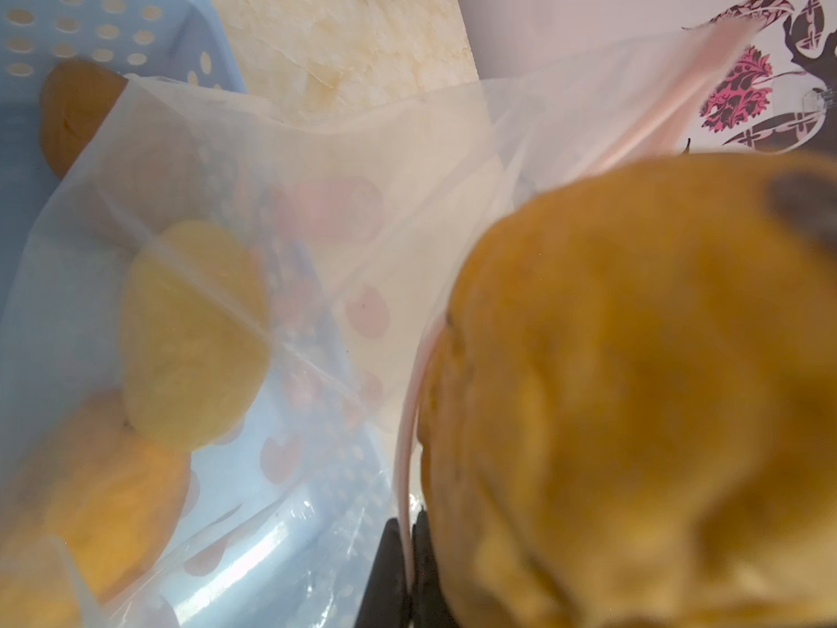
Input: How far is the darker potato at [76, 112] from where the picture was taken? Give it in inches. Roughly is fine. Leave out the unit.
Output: 6
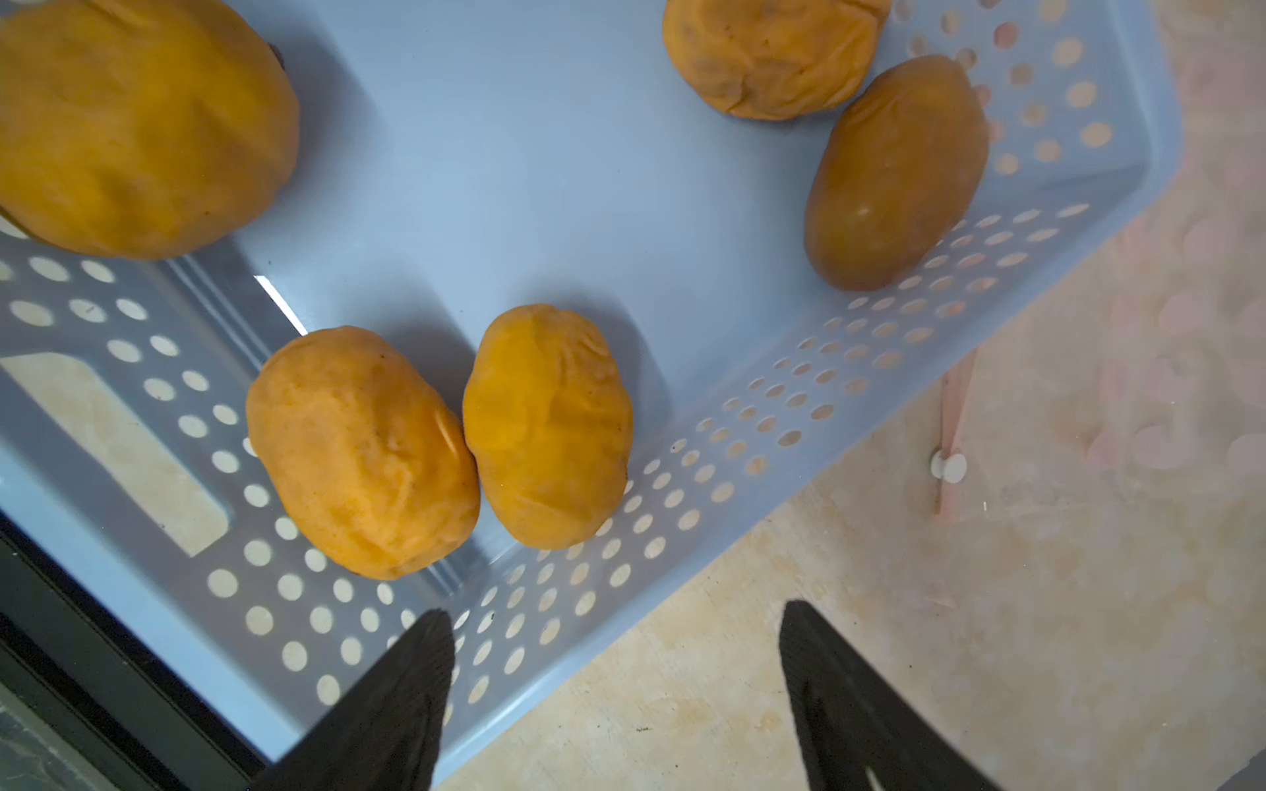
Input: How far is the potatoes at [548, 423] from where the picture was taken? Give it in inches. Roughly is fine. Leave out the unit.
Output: 6
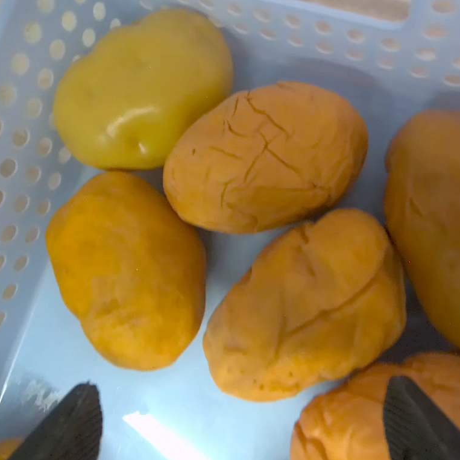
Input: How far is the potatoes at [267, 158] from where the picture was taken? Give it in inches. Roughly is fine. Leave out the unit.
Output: 6
